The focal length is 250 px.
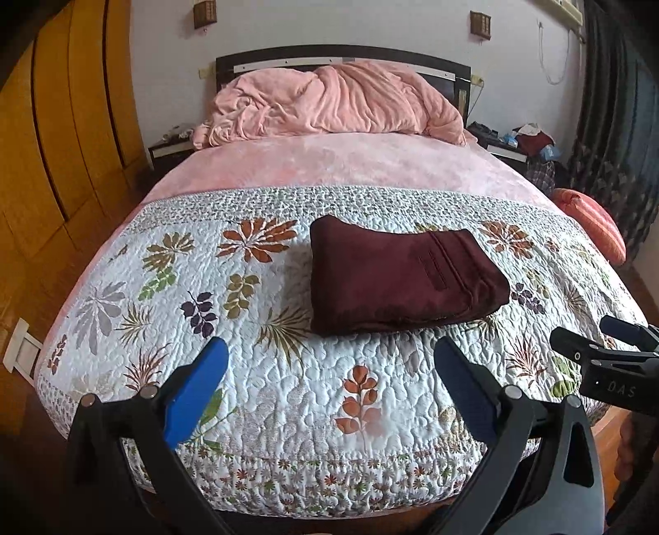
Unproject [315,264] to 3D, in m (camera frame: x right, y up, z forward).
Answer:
(-0.023, 0.009, 0.369)

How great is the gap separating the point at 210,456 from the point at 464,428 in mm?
307

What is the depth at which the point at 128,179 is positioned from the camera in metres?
1.474

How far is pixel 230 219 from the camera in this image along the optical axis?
55.1 centimetres

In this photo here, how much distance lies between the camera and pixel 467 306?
0.302 meters

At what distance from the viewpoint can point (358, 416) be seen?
0.264 metres

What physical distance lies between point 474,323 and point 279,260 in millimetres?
355

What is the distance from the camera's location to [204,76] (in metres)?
1.326

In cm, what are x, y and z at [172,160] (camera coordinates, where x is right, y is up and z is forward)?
(-113.3, 78.5, 142.3)

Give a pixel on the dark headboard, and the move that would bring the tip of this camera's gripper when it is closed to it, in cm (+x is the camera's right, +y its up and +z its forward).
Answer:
(342, 58), offset (7.7, 152.5, 118.0)

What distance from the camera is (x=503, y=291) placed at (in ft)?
0.974

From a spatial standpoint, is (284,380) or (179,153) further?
(179,153)

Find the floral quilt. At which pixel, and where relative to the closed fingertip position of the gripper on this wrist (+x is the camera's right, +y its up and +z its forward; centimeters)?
(264, 395), offset (-8.3, -12.0, 14.9)

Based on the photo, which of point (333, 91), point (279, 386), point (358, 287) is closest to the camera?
point (279, 386)

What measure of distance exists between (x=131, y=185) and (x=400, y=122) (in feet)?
6.795

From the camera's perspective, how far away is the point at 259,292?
0.396m

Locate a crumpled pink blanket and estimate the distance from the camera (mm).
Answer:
(330, 103), 1072 mm

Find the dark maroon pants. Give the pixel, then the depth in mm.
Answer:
(400, 276), 351 mm

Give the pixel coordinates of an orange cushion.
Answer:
(593, 222)

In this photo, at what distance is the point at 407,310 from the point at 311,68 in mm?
1820

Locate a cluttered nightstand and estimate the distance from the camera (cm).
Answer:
(515, 144), 142.4 cm

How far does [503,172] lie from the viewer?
0.910 meters

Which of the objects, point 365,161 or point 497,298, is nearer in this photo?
point 497,298
